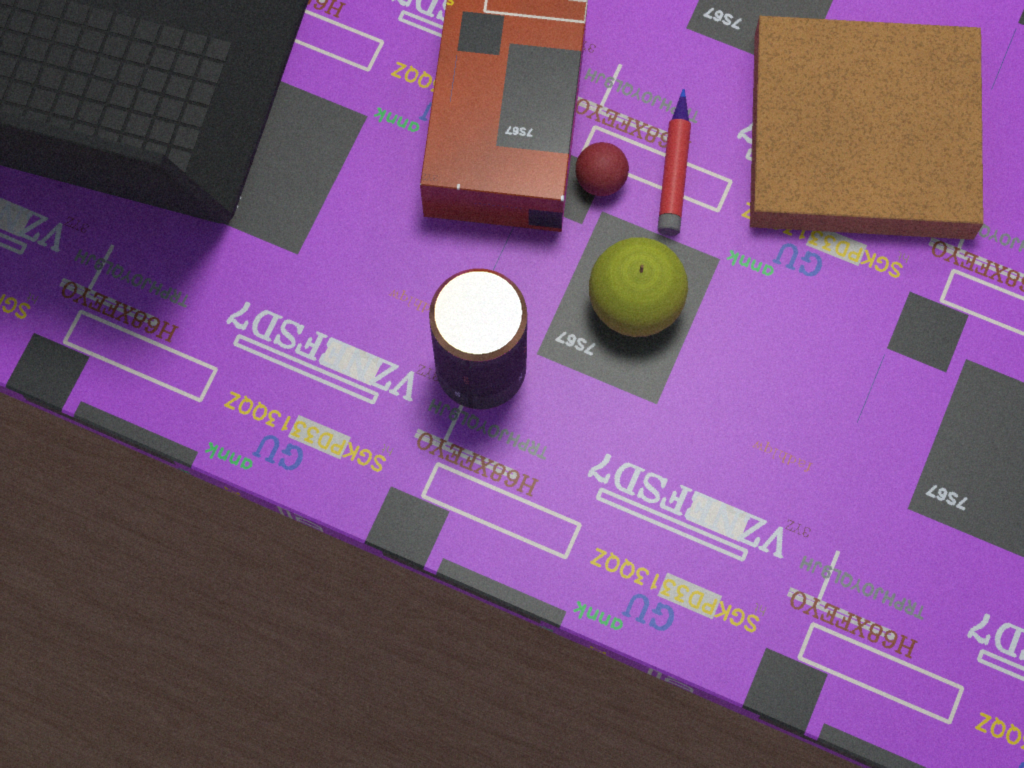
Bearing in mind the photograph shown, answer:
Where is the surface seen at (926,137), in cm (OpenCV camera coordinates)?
(30.6, -18.2, 144.3)

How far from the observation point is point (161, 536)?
2.36 m

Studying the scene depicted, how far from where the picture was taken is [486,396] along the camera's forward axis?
1.38 m

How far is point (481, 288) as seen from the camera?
51.72 inches

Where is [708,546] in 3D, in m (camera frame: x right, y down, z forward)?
(0.139, 0.115, 1.386)

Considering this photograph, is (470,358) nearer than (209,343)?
Yes

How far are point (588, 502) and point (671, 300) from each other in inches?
6.12

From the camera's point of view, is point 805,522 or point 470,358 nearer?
point 470,358

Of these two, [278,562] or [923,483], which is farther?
[278,562]

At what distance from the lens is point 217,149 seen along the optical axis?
1464 millimetres

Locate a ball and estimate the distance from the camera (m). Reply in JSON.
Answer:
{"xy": [602, 169], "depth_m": 1.430}

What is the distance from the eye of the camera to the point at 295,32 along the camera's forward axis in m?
1.50

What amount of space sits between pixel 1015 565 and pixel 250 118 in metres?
0.65

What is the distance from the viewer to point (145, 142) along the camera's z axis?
1465 millimetres

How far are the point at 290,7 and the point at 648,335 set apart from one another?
1.246ft

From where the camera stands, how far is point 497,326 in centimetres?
130.6

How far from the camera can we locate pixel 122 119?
1.47m

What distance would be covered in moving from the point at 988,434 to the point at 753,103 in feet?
1.00
